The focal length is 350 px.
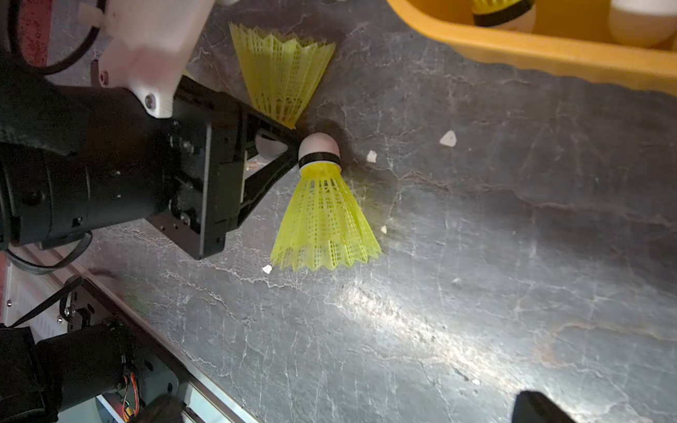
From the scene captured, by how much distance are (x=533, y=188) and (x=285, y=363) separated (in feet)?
0.666

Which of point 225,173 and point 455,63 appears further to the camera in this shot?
point 455,63

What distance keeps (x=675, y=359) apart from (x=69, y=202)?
0.257 meters

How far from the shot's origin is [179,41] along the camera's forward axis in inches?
5.84

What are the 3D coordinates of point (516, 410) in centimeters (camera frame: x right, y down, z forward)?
(4.9, 5.2, 9.5)

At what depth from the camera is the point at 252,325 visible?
0.280 m

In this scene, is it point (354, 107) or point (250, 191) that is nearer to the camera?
point (250, 191)

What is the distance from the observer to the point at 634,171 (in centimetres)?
15.6

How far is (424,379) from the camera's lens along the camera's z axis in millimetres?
209

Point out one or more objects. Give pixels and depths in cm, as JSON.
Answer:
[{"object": "orange-yellow storage box", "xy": [555, 58], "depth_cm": 11.5}]

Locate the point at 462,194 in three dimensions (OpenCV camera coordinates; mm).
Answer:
(70, -9, 195)

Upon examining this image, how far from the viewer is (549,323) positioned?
17.5cm

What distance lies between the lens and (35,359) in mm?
298

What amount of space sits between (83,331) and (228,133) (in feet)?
1.027

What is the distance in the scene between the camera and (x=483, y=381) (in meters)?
0.192

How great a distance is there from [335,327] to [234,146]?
0.455 ft

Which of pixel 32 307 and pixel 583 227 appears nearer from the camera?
pixel 583 227

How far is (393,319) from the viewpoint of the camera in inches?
8.58
